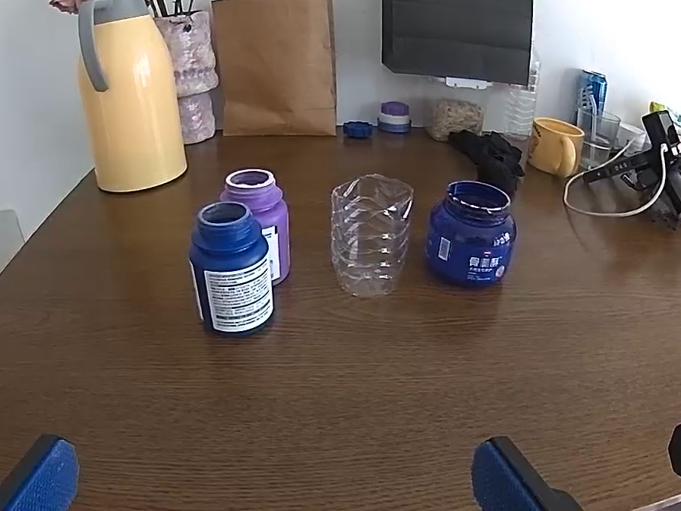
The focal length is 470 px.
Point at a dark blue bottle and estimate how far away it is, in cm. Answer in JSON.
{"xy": [228, 253], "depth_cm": 33.9}
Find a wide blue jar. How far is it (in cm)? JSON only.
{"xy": [472, 229], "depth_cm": 38.5}
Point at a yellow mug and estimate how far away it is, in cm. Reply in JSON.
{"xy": [556, 143], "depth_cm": 60.8}
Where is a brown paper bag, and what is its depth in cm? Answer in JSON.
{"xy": [274, 41], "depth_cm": 71.3}
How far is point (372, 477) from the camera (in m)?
0.27
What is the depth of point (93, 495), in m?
0.27
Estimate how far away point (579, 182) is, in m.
0.63
